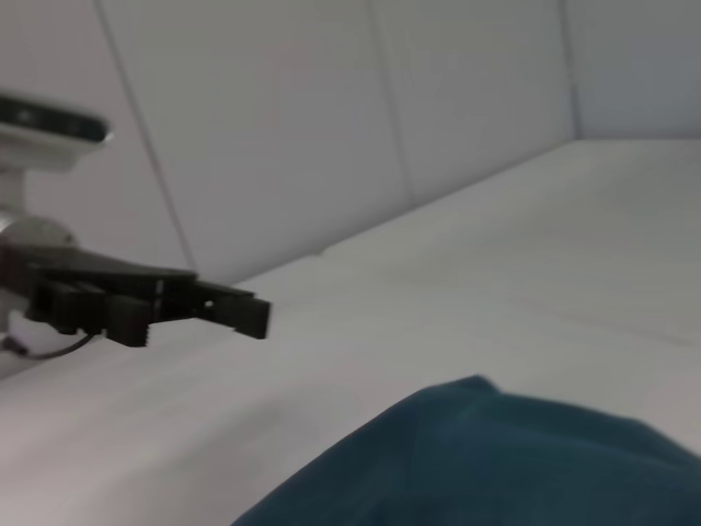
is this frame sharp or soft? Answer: Soft and a bit blurry
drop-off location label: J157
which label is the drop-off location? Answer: The drop-off location is labelled J157.
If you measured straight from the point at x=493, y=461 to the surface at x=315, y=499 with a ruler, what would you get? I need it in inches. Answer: 4.5 inches.
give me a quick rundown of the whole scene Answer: A dark teal cloth lies bunched up on a white surface at the bottom of the frame. A robot gripper with black jaws comes in from the left. Pale panels with visible seams stand behind the surface.
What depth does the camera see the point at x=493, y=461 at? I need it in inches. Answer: 16.3 inches.
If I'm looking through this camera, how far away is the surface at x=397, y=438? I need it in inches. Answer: 18.0 inches.
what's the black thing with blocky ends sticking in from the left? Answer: It's a robot gripper.
